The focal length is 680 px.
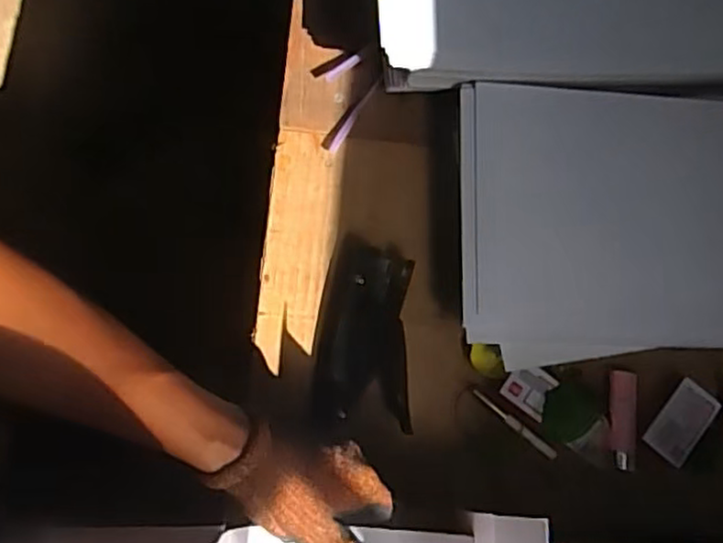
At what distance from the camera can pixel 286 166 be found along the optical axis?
61.2 cm

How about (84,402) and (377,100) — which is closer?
(84,402)

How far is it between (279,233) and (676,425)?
0.37 meters

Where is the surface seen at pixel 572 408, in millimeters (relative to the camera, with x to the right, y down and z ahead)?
(172, 112, 556)

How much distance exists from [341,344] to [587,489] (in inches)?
9.06

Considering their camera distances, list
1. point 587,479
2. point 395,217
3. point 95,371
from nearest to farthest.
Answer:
point 95,371, point 587,479, point 395,217

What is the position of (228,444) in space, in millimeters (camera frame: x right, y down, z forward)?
(-77, 100, 396)

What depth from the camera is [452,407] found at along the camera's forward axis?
0.57 m

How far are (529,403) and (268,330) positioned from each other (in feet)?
0.73

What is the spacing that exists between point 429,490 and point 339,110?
346 mm

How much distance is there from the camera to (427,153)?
62.1 centimetres

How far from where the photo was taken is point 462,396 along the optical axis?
569 millimetres

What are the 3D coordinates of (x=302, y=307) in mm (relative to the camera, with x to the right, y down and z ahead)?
(-50, 31, 580)

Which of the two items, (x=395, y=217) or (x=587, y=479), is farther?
(x=395, y=217)

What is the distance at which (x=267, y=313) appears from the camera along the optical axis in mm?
579

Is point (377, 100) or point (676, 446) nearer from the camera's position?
point (676, 446)

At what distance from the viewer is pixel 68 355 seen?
1.225ft

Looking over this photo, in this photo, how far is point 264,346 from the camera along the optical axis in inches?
22.49

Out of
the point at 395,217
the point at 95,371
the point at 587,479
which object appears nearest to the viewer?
the point at 95,371

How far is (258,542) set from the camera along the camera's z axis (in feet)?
1.35

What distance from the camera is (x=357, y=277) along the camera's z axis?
0.56 m

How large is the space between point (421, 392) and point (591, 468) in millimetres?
149

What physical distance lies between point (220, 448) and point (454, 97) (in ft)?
1.24
